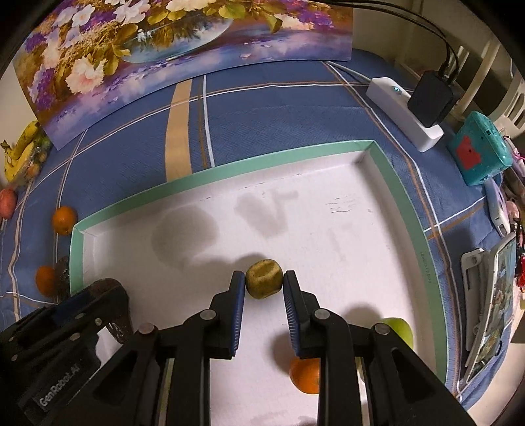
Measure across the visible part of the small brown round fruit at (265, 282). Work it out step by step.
Real size ~ 2.2 cm
Opposite edges: (256, 262), (271, 295)
Apparent size = sqrt((271 - 256)**2 + (295 - 262)**2) = 36 px
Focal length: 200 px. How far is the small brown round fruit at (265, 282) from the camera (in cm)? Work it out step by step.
Distance from the camera = focal length * real size / apparent size = 200 * 2.2 / 36 = 12.2 cm
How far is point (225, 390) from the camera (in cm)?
11.1
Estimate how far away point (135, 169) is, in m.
0.174
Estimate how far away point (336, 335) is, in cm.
6.3
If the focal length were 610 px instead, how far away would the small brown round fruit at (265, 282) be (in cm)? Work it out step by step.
Distance from the camera = focal length * real size / apparent size = 610 * 2.2 / 36 = 37.3 cm
